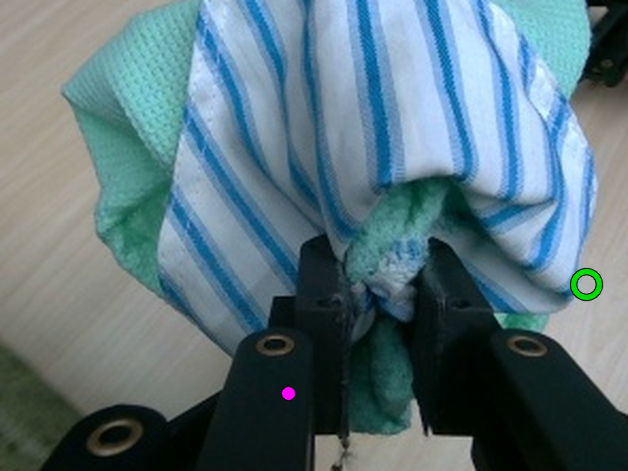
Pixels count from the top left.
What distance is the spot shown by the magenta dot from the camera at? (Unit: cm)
about 6.1 cm

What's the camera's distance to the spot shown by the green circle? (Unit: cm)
about 28.4 cm

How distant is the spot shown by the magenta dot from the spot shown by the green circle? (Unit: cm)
about 28.5 cm

